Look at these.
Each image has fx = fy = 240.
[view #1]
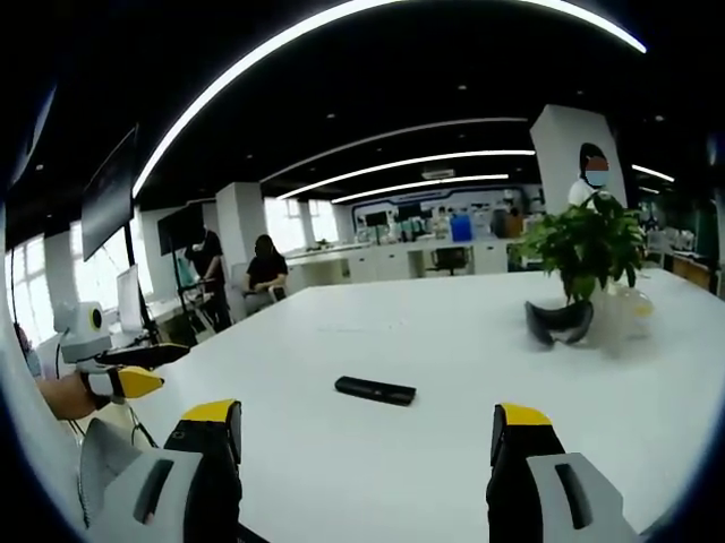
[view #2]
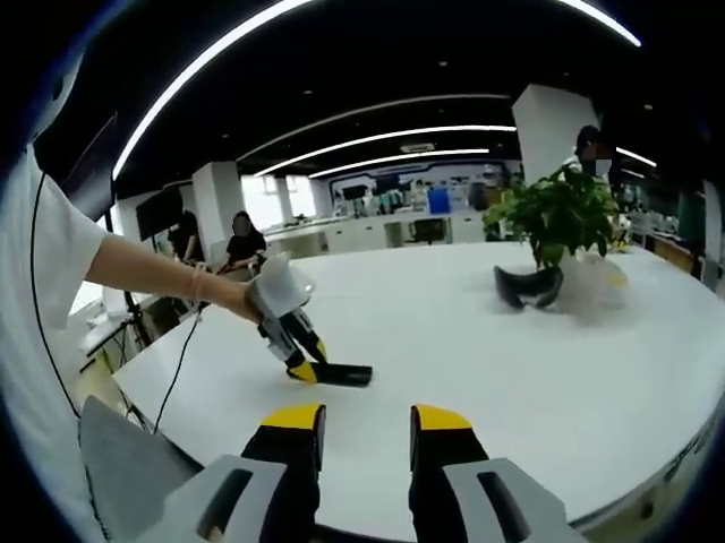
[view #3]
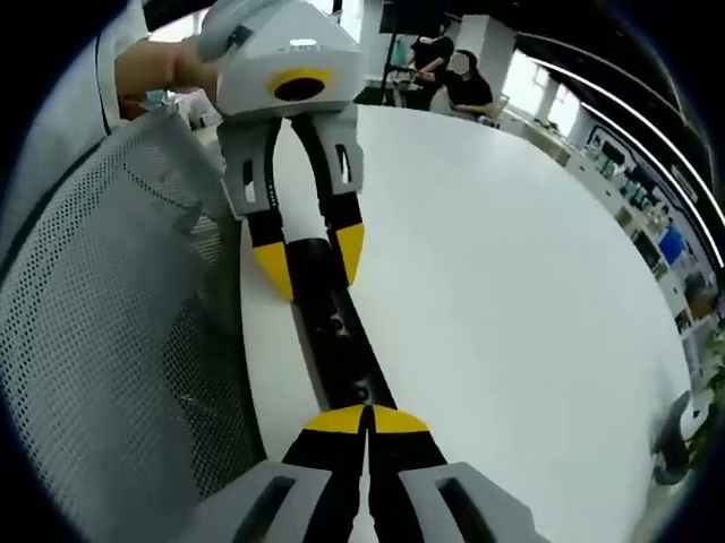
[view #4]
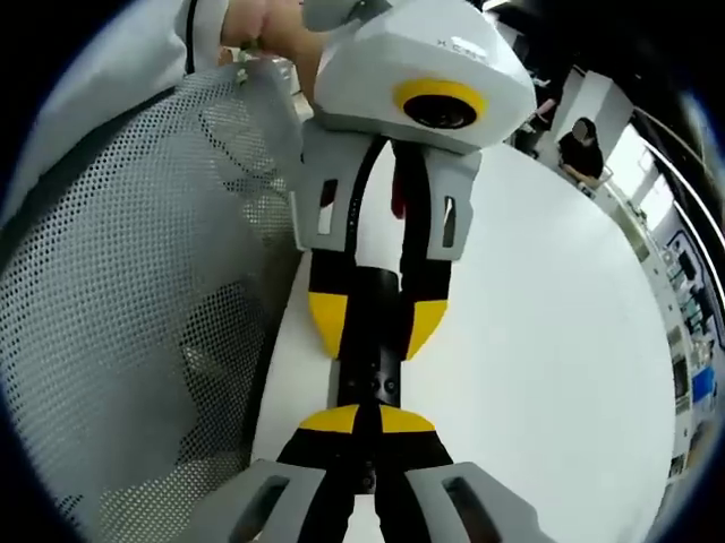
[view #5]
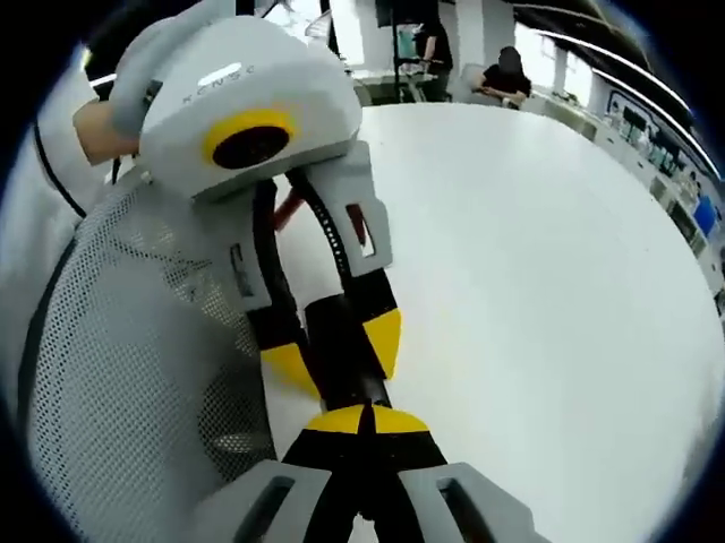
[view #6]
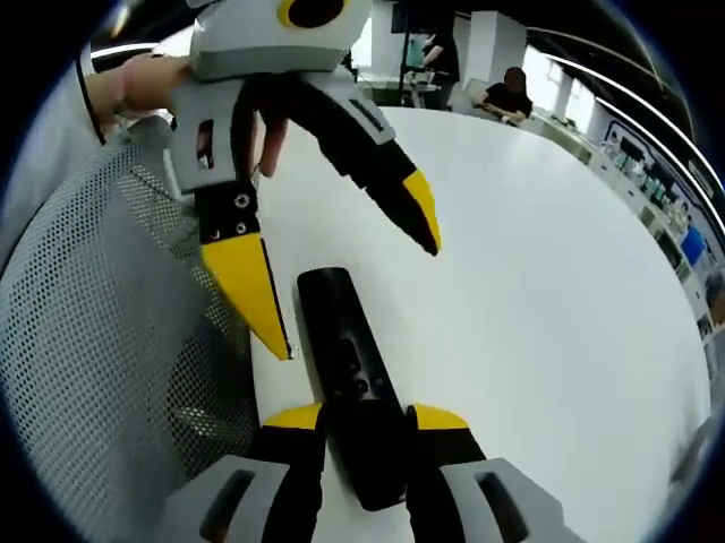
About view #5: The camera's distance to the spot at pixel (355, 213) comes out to 0.1 meters.
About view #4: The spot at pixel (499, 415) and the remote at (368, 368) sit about 0.1 meters from each other.
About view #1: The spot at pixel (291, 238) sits 4.9 meters from the camera.
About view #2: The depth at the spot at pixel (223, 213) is 3.2 meters.
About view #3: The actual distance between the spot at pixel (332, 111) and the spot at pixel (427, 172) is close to 0.2 meters.
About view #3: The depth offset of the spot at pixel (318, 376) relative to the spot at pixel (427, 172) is -0.2 meters.
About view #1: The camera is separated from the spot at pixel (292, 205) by 5.0 meters.
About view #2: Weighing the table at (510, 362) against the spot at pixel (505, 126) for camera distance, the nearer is the table at (510, 362).
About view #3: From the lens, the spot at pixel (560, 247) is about 0.3 meters away.
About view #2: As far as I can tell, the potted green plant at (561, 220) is 0.3 meters from the camera.
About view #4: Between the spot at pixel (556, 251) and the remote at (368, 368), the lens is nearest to the remote at (368, 368).
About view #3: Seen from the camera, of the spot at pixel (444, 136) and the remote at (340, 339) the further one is the spot at pixel (444, 136).
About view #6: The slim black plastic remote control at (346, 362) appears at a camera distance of 0.1 meters.
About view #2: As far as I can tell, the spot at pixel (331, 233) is 2.9 meters from the camera.
